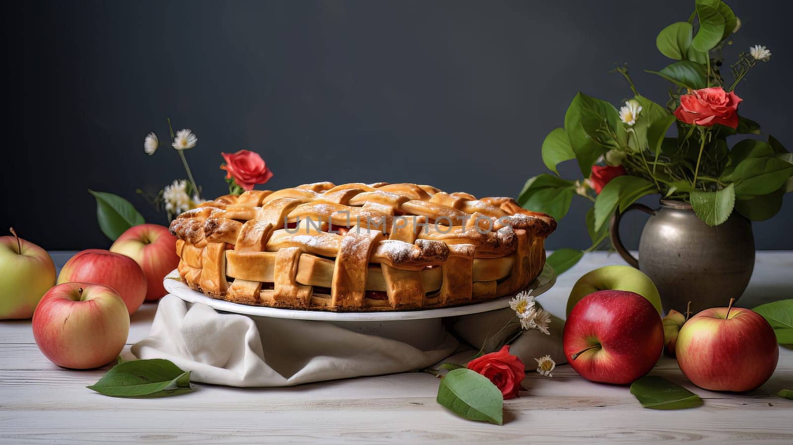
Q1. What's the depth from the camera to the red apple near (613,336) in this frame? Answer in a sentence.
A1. The depth is 726 millimeters.

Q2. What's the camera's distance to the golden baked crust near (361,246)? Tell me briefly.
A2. Approximately 740 millimeters.

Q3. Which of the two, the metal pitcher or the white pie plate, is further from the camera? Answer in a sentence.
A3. It's the metal pitcher.

